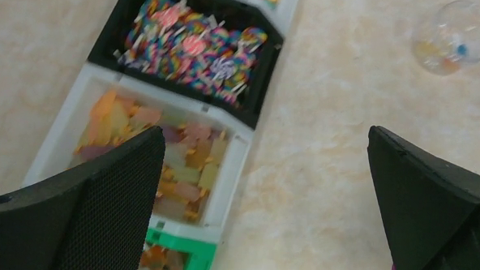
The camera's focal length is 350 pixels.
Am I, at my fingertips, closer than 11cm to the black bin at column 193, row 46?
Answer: no
